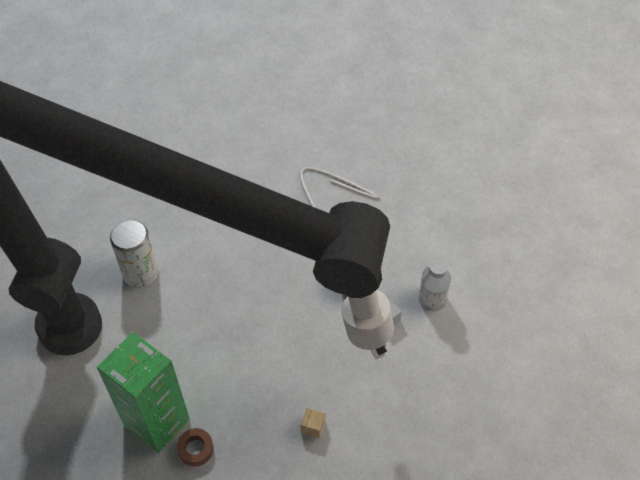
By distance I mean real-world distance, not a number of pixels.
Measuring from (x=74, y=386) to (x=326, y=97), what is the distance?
30.79 inches

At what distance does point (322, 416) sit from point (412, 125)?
0.674 meters

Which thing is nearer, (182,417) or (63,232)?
(182,417)

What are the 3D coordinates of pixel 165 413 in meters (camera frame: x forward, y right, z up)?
(1.378, -0.236, -0.265)

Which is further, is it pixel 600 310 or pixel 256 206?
pixel 600 310

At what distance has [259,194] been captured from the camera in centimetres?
112.0

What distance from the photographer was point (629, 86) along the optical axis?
1888 millimetres

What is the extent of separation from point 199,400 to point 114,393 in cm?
18.8

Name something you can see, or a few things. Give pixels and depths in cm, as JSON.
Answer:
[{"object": "box", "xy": [144, 391], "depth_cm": 127.9}]

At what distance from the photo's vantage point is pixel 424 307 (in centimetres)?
158.2

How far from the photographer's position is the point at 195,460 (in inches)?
55.52

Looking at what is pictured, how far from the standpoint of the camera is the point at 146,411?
1319mm

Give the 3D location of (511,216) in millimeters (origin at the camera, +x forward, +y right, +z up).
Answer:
(1698, 361, 44)

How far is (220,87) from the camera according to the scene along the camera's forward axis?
1898 mm

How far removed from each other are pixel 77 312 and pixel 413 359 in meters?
0.569

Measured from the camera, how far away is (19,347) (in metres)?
1.549

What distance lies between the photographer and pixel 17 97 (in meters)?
1.076

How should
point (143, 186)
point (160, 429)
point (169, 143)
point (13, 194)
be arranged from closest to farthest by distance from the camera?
point (143, 186), point (13, 194), point (160, 429), point (169, 143)
